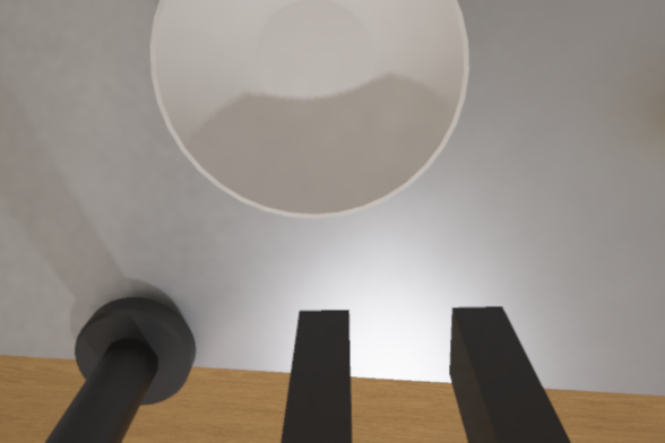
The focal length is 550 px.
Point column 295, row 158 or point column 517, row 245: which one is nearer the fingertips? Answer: Point column 295, row 158.
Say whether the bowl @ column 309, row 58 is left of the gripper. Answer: Yes
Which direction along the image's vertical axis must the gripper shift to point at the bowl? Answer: Shift up.
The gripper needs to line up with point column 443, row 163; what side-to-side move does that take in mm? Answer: Something like 60 mm to the right.
